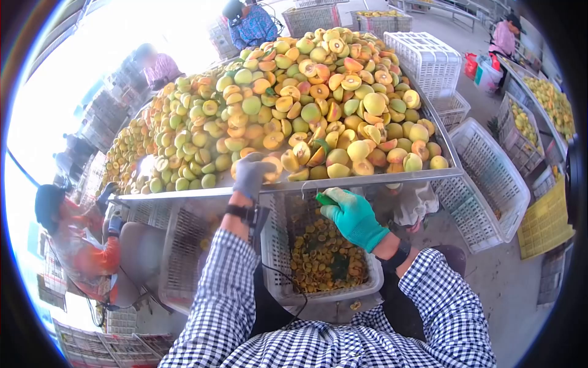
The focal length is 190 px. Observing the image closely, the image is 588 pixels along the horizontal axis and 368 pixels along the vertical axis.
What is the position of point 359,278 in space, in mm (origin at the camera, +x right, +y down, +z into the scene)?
(268, 393, 659)

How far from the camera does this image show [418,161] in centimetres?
39.6

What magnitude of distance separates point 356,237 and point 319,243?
52.6 centimetres

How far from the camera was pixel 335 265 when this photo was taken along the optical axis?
28.17 inches

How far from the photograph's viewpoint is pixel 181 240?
77.0 centimetres

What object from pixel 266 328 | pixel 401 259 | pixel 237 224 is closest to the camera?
pixel 401 259

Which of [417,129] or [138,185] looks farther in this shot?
[138,185]

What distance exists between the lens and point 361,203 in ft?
1.012

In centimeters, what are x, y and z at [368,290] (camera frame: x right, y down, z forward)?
(20.8, 30.6, 43.1)

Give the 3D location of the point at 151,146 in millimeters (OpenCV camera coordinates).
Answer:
(-838, -201, 868)

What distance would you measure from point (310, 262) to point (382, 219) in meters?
0.366

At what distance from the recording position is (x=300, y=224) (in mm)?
873

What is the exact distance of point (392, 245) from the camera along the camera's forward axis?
268mm

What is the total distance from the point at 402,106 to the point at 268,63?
48.1 cm

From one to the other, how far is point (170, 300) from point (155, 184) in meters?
0.520

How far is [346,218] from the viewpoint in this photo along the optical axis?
305 mm

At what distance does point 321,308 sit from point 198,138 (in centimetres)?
85.3

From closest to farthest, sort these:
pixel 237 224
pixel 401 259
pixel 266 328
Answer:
pixel 401 259 → pixel 237 224 → pixel 266 328

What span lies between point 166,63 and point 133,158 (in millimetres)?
1213

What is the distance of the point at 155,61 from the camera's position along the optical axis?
1309 millimetres

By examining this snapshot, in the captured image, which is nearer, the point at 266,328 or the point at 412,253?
the point at 412,253

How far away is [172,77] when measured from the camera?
1.430 metres

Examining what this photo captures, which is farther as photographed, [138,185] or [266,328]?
[138,185]
